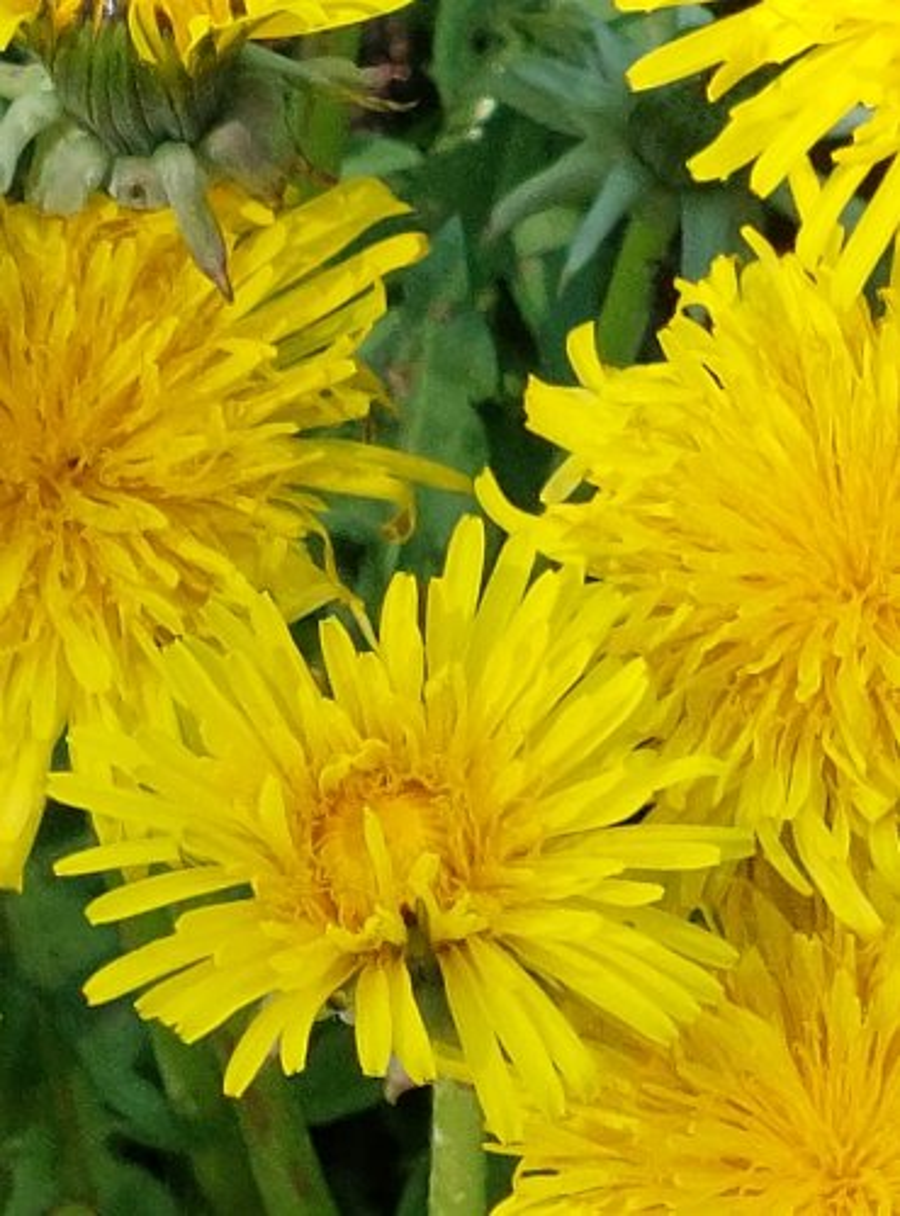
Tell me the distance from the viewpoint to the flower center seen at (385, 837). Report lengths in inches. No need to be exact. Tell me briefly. The distance between the lens and the flower center seen at (385, 837) is 6 inches.
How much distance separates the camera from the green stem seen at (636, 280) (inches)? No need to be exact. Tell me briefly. The distance between the lens and the green stem seen at (636, 280) is 8 inches.
